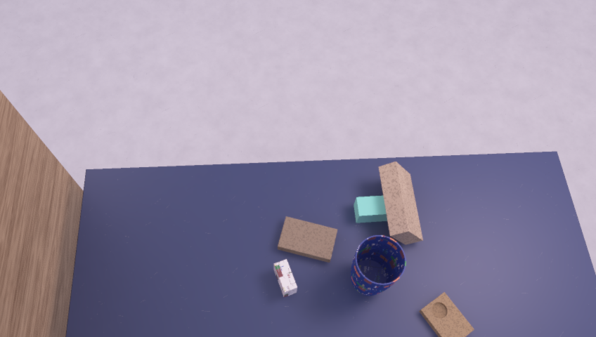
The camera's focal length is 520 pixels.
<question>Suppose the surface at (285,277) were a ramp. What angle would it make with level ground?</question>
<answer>0°</answer>
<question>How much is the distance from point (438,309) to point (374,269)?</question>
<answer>5.6 inches</answer>
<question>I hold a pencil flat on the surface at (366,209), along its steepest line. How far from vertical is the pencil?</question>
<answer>90°</answer>
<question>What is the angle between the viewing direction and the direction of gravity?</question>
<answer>26°</answer>
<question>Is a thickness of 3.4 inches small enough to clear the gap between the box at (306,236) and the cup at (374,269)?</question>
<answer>nope</answer>
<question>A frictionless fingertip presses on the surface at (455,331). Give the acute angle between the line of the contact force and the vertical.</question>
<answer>0°</answer>
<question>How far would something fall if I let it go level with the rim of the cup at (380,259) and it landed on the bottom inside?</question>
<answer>4.9 inches</answer>
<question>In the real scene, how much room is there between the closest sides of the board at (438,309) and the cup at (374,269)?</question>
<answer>3.0 inches</answer>
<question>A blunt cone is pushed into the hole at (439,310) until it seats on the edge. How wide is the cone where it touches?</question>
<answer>1.2 inches</answer>
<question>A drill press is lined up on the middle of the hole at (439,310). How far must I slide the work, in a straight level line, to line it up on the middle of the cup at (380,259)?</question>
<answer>5.7 inches</answer>
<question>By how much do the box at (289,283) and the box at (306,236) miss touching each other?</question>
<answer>1.1 inches</answer>
